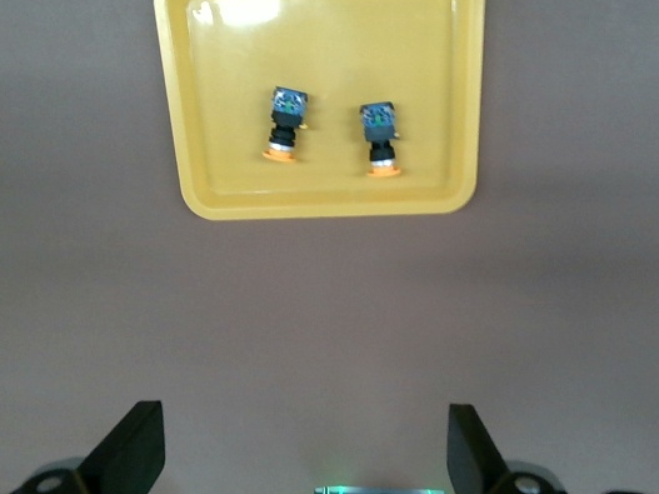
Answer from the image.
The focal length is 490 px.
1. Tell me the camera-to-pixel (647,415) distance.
0.653m
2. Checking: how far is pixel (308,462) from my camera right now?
0.713m
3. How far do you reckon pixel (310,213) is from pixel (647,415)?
0.542m
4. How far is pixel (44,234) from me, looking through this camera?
0.617m
